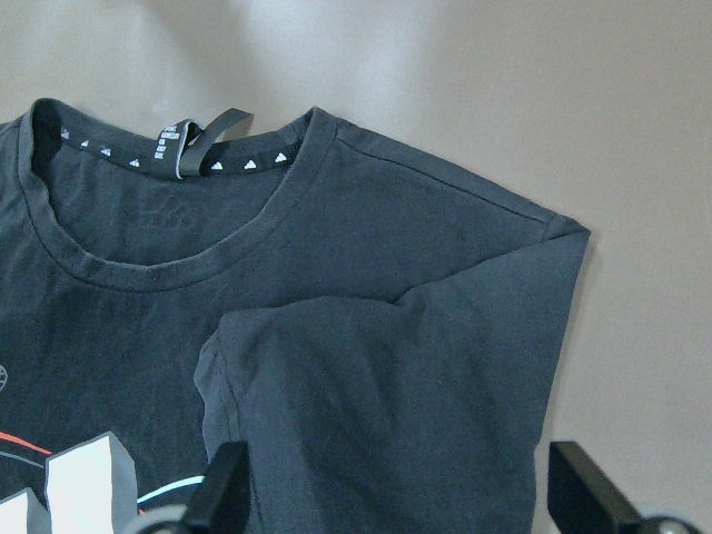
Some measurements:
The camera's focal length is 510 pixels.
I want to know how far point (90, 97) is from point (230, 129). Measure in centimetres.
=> Around 13.1 centimetres, point to point.
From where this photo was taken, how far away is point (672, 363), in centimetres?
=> Estimated at 23.5 centimetres.
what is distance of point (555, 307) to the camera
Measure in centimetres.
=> Looks like 24.6 centimetres.
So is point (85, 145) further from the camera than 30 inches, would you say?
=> No.
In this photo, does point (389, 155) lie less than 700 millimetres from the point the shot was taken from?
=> Yes.
